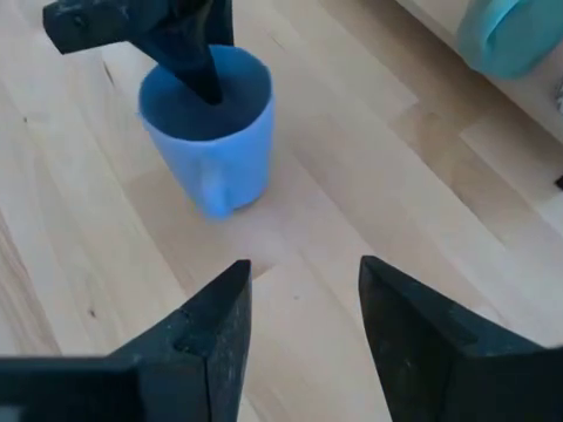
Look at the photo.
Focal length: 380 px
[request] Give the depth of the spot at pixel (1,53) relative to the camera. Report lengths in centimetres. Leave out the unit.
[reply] 38.0
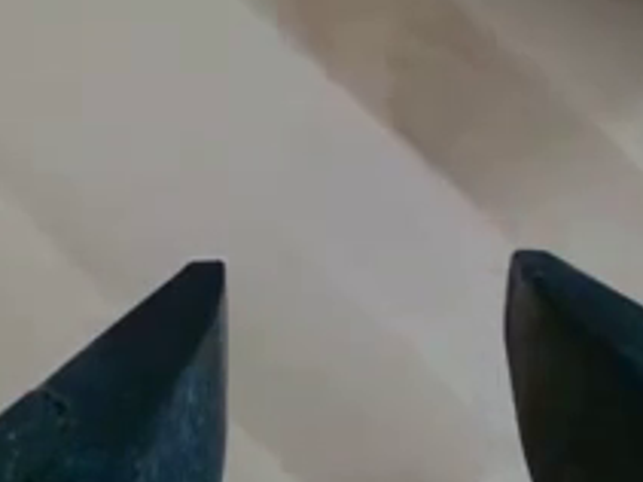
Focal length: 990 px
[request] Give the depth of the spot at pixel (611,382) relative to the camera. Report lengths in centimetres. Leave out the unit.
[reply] 8.2
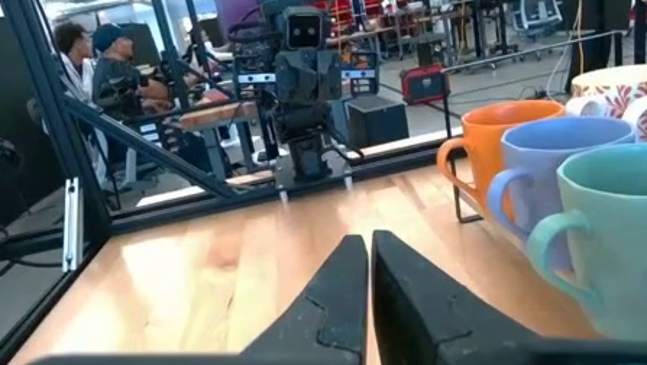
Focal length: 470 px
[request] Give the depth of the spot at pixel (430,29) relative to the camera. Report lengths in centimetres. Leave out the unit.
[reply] 526.7
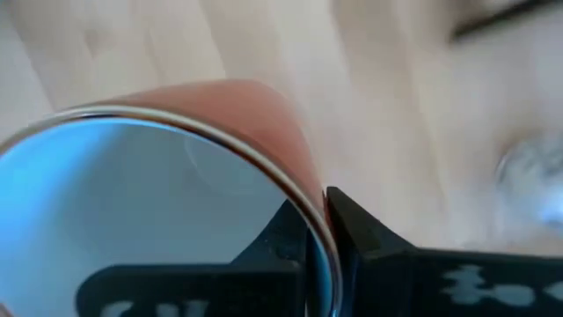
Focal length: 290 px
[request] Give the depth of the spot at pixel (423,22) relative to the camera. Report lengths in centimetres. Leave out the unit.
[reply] 22.5
